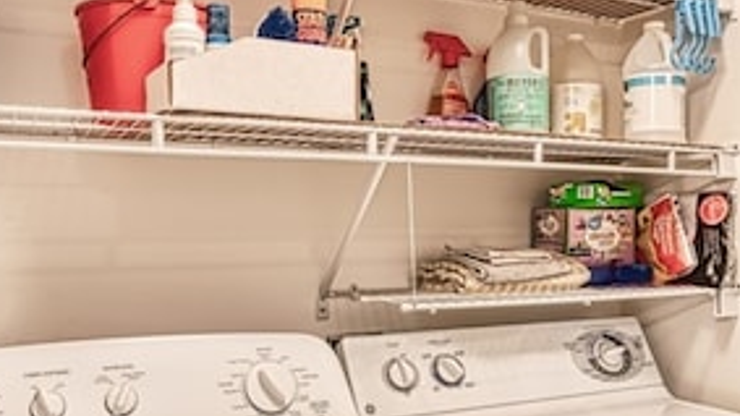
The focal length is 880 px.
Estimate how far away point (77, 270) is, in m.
1.340
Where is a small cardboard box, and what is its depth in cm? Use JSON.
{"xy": [260, 82], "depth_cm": 114.8}
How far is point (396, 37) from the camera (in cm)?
159.1
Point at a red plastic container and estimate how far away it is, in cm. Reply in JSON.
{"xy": [126, 37], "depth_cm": 121.3}
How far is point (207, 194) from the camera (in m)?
1.434
